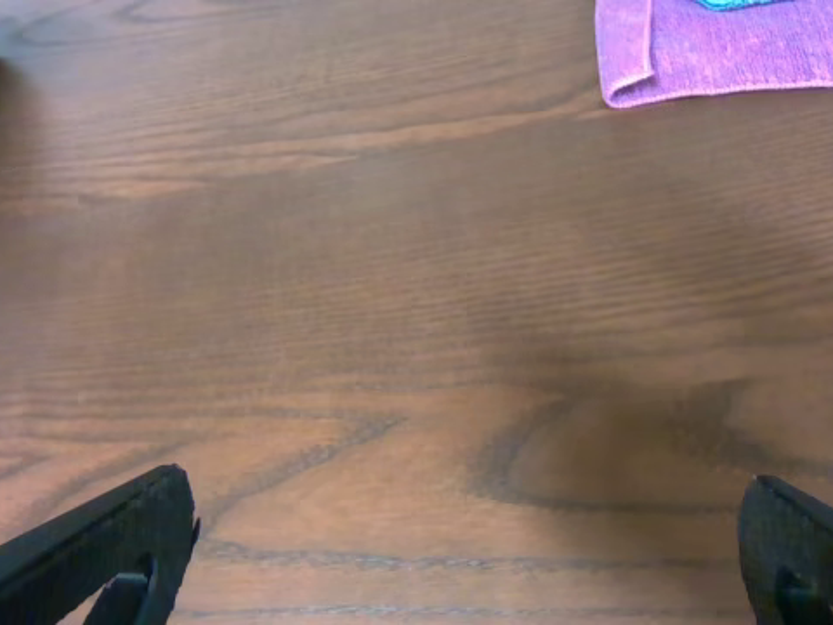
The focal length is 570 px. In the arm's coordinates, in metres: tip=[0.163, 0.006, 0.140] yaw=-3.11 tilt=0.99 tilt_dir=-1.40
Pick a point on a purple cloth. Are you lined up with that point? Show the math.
Purple cloth: at (681, 51)
Going straight down, the gripper lands at: (540, 594)
Error right in the picture ≈ 0.109 m
Error up in the picture ≈ 0.301 m
Picture right, in the arm's axes = (cos(yaw), sin(yaw)) = (cos(-3.11), sin(-3.11)) = (-1.000, -0.032)
Picture up, in the arm's axes = (-sin(yaw), cos(yaw)) = (0.032, -1.000)
Move = error right × picture right + error up × picture up = 0.109 × (-1.000, -0.032) + 0.301 × (0.032, -1.000) = (-0.099, -0.304) m
Target = tip + move = (0.163, 0.006) + (-0.099, -0.304) = (0.064, -0.298) m
Length of the move = √((-0.099)² + (-0.304)²) = 0.320 m
Lined up (within 0.02 m)? 0.320 ≥ 0.02, so no
